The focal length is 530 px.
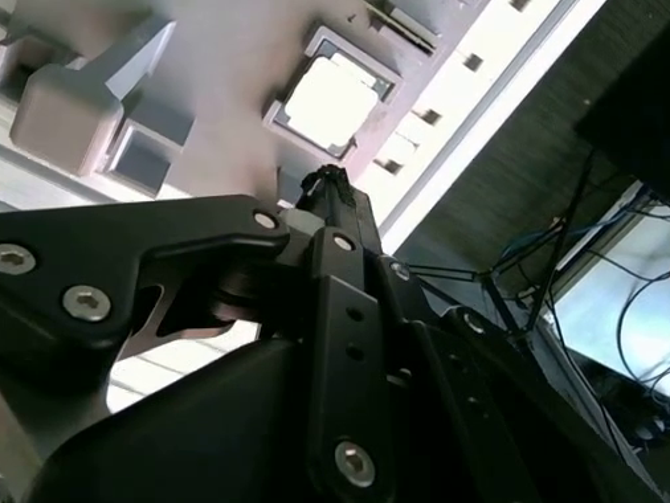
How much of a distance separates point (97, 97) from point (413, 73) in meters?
0.193

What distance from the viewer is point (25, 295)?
69 mm

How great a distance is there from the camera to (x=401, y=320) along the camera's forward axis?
11.1 cm

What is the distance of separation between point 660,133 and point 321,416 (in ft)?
3.877

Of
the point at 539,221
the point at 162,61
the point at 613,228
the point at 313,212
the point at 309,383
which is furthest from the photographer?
the point at 539,221

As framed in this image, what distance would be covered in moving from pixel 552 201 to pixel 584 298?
0.846ft

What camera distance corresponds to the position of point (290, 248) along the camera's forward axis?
120 millimetres

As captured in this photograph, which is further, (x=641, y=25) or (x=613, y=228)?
(x=613, y=228)

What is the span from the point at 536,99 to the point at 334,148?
1028mm

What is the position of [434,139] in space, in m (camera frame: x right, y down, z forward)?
(0.064, -0.072, 0.339)

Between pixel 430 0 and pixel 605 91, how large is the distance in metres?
1.096

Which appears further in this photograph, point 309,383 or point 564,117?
point 564,117

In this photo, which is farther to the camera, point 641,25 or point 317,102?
point 641,25

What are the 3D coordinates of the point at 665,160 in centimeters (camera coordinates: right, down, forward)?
(61.4, -16.9, 100.5)

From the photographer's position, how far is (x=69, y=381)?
0.071m

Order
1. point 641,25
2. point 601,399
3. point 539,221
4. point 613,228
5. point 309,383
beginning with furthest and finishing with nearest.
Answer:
point 601,399
point 539,221
point 613,228
point 641,25
point 309,383

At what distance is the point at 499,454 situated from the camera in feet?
0.263

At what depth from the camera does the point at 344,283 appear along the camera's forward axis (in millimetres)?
105

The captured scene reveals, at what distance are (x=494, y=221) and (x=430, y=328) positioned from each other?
1336 millimetres

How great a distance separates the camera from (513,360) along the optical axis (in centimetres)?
11.7

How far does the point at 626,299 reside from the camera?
138.5 cm

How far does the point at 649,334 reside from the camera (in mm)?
1469

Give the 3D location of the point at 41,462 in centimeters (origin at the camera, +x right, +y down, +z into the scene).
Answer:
(-3.6, 2.6, 6.2)
